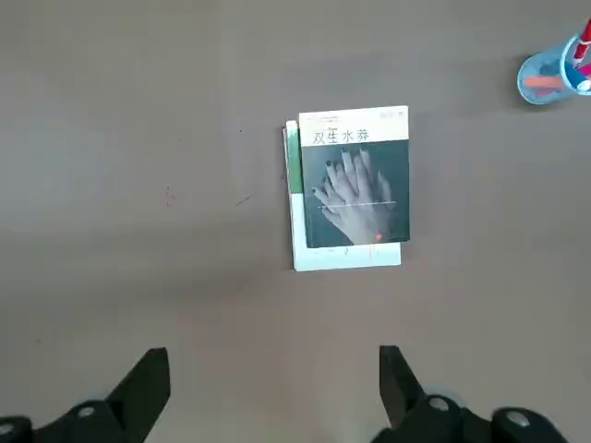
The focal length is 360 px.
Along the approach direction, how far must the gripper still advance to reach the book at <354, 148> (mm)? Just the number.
406
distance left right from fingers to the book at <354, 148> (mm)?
right 94
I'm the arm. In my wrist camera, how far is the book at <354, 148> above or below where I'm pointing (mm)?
up 123
